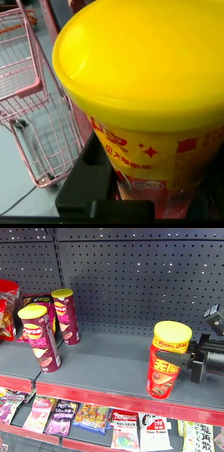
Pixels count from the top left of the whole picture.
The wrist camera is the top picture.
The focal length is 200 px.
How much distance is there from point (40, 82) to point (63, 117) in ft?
2.653

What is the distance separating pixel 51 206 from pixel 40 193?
0.397ft

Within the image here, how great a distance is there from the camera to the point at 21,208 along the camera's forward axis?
1264 mm

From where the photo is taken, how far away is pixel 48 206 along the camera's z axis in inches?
48.02

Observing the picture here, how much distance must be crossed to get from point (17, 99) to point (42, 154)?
2.249 feet

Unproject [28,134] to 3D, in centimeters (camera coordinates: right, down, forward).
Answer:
(-55.2, 15.0, 146.8)

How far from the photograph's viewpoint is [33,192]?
50.95 inches

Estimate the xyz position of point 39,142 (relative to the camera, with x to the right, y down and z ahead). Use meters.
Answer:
(-0.462, 0.197, 1.402)

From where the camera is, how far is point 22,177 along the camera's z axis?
1.367 metres

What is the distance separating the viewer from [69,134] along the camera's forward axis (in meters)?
1.373

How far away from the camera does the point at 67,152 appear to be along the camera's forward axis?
131.2cm

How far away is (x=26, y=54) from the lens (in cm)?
200.6

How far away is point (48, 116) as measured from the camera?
4.962 ft

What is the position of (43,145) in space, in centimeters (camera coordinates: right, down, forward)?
(-43.4, 21.7, 139.8)

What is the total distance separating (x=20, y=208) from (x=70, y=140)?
46.6 cm

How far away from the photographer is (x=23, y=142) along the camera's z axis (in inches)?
56.97
